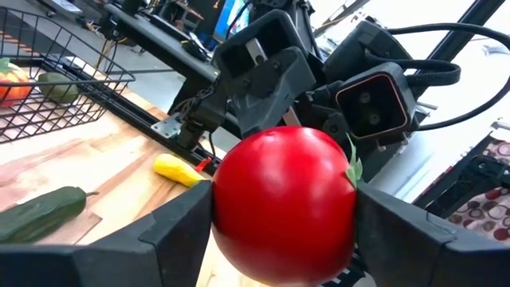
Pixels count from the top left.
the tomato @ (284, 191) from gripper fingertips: 23 millimeters
